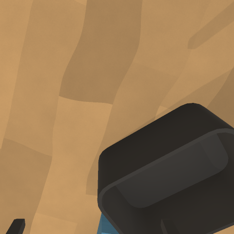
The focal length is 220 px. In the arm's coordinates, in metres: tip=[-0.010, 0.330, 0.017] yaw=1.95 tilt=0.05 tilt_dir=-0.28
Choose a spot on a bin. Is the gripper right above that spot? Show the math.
Bin: at (179, 181)
Where the gripper would land: (96, 152)
Error right in the image ~ 0.090 m
Error up in the image ~ -0.033 m
Image right, in the arm's axes = (cos(yaw), sin(yaw)) = (cos(1.95), sin(1.95)) = (-0.370, 0.929)
Image up, in the arm's axes = (-sin(yaw), cos(yaw)) = (-0.929, -0.370)
Move = error right * image right + error up * image up = 0.090 * (-0.370, 0.929) + (-0.033) * (-0.929, -0.370) = (-0.003, 0.096) m
New position = tip + move = (-0.010, 0.330) + (-0.003, 0.096) = (-0.013, 0.426) m
Distance to move = sqrt((-0.003)**2 + 0.096**2) = 0.096 m
Lined up (within 0.02 m)? 0.096 >= 0.02, so no
